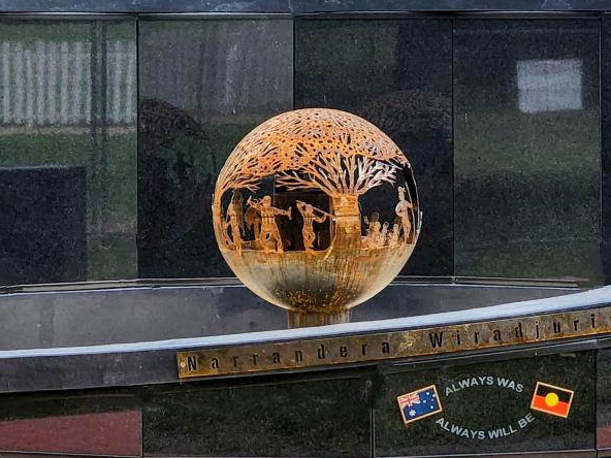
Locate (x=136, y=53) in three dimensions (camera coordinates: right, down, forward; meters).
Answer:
(-1.24, -1.29, 11.11)

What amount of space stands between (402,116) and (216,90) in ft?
4.55

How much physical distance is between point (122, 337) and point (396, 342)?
382 cm

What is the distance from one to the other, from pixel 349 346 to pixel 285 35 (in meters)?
4.11

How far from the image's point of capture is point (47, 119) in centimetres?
1105

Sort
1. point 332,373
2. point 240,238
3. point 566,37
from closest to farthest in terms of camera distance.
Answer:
point 332,373 → point 240,238 → point 566,37

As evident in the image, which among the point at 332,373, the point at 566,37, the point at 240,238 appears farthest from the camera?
the point at 566,37

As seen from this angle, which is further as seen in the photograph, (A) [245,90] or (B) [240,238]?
(A) [245,90]

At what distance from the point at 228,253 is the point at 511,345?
222 cm

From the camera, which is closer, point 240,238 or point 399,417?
point 399,417

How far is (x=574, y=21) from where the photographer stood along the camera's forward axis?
1089cm

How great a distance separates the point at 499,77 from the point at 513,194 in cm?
86

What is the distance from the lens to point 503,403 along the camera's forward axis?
7731 mm

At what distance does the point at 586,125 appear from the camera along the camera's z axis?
35.8ft

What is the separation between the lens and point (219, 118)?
11192 millimetres

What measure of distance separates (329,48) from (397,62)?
51 centimetres

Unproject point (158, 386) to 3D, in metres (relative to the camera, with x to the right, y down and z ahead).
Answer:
(-0.75, 0.80, 7.71)

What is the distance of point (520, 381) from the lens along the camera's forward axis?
7.72 m

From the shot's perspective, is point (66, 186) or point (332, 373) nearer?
point (332, 373)

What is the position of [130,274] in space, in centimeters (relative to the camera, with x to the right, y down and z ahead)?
(-129, 34, 1118)

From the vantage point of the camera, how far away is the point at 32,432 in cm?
789

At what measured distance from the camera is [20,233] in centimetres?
1097

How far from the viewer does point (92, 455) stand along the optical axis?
783cm
